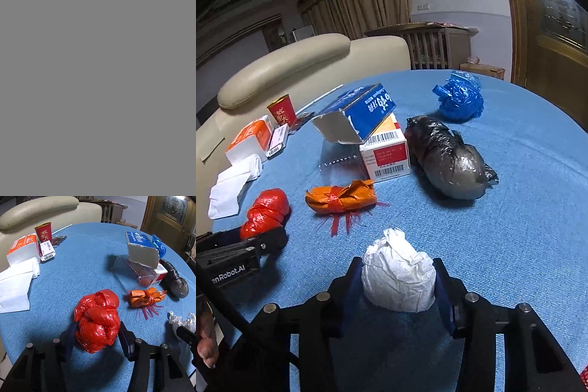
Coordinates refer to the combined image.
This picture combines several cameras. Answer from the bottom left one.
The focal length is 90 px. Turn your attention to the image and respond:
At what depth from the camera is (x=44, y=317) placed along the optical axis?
5.04 inches

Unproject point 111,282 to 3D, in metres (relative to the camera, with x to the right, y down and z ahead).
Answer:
(0.027, -0.023, 0.179)

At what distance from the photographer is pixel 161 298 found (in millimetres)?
137

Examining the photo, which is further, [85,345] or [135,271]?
[135,271]

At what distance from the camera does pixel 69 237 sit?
1.036ft

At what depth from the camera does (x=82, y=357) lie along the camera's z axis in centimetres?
10.1

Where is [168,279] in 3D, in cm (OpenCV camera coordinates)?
(16.1, -3.7, 16.7)

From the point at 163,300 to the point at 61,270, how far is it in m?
0.234

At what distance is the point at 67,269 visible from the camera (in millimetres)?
195

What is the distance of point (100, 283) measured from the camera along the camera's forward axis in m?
0.175

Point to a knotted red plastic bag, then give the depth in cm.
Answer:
(98, 321), 9.2 cm

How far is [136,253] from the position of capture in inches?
5.41

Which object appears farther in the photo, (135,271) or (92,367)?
(135,271)

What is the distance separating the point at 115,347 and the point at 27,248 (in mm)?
269

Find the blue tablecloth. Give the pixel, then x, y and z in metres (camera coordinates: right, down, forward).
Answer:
[74,274], at (-0.049, -0.041, 0.186)

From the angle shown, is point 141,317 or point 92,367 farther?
point 141,317

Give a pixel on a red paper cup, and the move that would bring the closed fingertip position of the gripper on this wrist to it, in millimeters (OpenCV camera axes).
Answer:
(44, 232), offset (-189, -270, 110)

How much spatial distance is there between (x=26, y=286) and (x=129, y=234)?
0.226m

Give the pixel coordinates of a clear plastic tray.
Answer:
(124, 268)

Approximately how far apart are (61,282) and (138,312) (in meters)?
0.154

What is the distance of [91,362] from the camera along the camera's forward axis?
3.85 inches
